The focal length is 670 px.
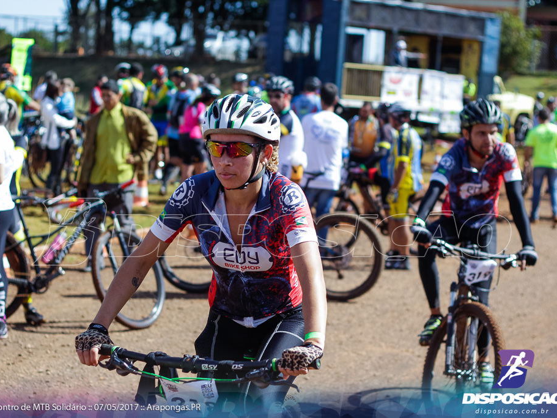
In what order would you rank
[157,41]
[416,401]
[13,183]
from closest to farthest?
1. [416,401]
2. [13,183]
3. [157,41]

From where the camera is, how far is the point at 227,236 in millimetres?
3239

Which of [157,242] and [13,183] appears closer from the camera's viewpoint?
[157,242]

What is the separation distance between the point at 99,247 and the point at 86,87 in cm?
2700

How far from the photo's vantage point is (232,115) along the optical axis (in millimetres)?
3069

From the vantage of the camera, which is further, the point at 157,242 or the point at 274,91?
the point at 274,91

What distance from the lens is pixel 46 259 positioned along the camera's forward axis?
21.8 feet

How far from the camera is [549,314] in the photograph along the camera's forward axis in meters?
7.92

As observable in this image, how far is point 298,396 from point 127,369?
8.47 ft

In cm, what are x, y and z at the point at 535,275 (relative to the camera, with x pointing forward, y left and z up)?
(986, -375, -97)

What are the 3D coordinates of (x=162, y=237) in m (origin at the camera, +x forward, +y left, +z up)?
(3.20, 0.55, -0.14)

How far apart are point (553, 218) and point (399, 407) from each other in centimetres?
1045

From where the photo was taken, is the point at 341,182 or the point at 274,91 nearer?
the point at 274,91

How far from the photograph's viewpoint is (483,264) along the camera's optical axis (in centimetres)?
490

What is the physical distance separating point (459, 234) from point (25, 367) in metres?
3.73

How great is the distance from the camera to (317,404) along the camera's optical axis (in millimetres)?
5115

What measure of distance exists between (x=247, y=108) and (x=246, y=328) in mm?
1080

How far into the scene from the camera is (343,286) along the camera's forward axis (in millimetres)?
8374

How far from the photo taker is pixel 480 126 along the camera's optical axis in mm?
5250

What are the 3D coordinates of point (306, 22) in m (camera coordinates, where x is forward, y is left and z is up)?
(24.05, -1.00, 6.65)

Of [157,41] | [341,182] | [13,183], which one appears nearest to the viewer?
[13,183]

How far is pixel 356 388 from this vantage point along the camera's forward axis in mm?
5472

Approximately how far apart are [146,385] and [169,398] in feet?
0.43
